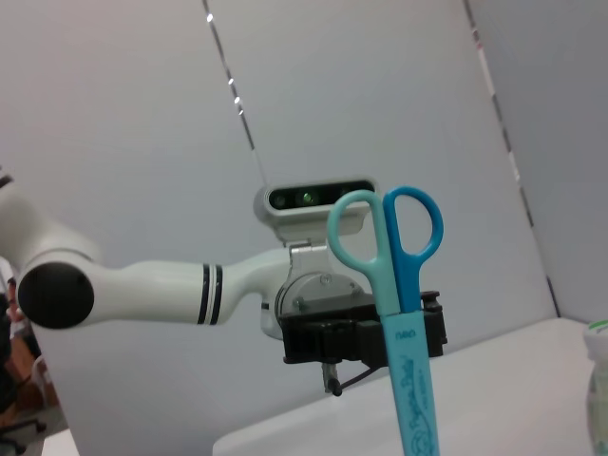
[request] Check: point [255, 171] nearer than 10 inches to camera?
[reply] no
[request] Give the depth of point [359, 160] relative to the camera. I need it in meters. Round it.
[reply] 0.92 meters
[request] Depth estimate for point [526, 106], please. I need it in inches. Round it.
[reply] 34 inches
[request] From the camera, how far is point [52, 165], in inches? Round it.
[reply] 34 inches
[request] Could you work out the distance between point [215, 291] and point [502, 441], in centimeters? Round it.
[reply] 35 centimeters
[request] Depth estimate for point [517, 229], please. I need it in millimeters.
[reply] 966 millimeters
